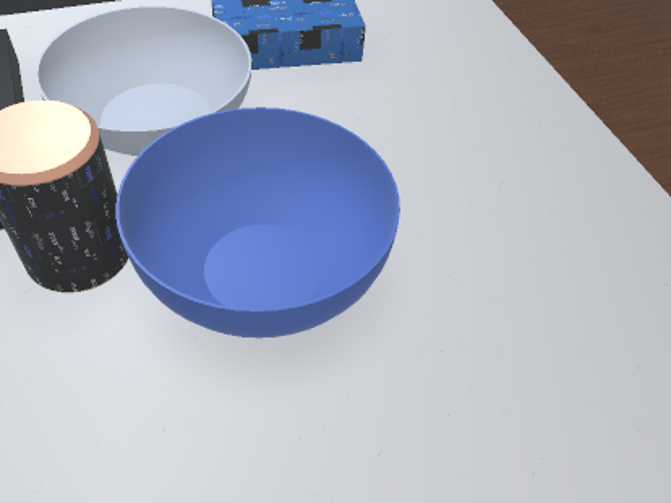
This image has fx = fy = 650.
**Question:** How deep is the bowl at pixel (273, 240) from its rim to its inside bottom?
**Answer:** about 72 mm

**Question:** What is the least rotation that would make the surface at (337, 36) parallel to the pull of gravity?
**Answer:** about 1 degree

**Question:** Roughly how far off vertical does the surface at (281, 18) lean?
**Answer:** about 90 degrees

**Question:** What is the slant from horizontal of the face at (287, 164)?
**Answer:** about 57 degrees

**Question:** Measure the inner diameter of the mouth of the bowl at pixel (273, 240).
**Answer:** about 174 mm

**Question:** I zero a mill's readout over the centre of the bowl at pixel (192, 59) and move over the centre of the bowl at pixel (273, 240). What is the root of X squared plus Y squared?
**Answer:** about 188 mm

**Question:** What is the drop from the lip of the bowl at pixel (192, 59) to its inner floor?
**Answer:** about 53 mm

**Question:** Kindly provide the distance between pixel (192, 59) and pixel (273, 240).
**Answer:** about 211 mm

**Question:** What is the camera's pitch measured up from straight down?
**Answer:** about 40 degrees

